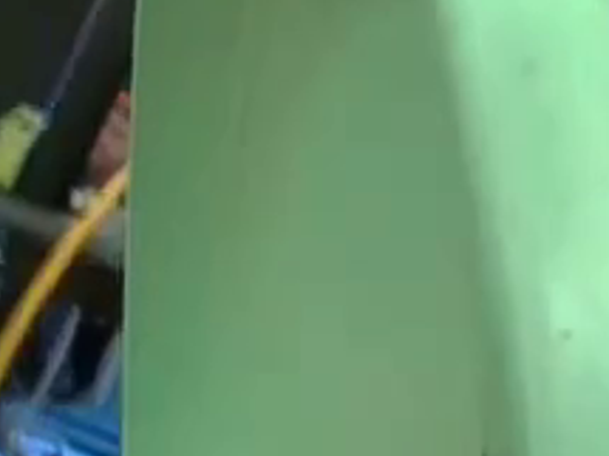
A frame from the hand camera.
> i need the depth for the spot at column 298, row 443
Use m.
about 0.208 m
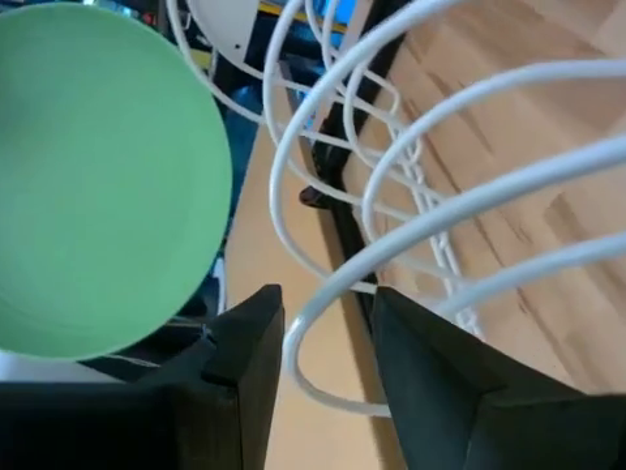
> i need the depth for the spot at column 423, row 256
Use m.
about 0.385 m
